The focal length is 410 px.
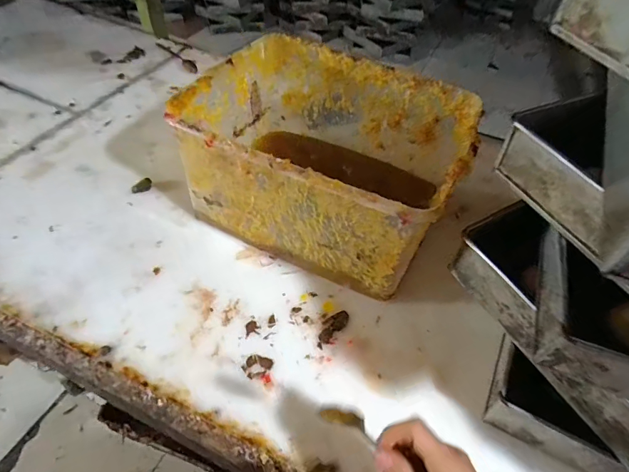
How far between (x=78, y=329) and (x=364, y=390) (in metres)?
0.358

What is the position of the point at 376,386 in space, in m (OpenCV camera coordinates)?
(0.074, 0.182, 0.492)

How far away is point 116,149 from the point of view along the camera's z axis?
2.370ft

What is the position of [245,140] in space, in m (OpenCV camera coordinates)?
(-0.120, -0.166, 0.709)

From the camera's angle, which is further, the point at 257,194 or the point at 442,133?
the point at 442,133

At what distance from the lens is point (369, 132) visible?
69.7 cm

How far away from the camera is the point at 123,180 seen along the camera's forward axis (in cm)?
67.7

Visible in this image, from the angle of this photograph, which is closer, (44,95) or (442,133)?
(442,133)

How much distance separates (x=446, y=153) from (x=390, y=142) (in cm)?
9.4

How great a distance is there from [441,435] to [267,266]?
0.308 m

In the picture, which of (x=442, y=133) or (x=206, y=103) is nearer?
(x=206, y=103)

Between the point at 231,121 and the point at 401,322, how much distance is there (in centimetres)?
40.1

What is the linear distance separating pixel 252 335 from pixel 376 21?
8.328 ft

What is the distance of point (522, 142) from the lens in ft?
1.328

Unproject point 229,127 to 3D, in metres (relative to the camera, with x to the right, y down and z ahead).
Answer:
(-0.135, -0.172, 0.648)

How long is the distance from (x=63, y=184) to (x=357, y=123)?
1.616 ft

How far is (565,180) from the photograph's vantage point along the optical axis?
14.73 inches

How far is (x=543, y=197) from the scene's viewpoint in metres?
0.406

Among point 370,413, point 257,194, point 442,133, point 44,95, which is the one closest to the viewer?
point 370,413

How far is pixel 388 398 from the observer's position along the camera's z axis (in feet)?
1.589

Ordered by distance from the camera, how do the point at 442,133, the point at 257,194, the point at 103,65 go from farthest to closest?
the point at 103,65 → the point at 442,133 → the point at 257,194

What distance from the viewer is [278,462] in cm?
43.3

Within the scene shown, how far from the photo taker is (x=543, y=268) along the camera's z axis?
1.424ft
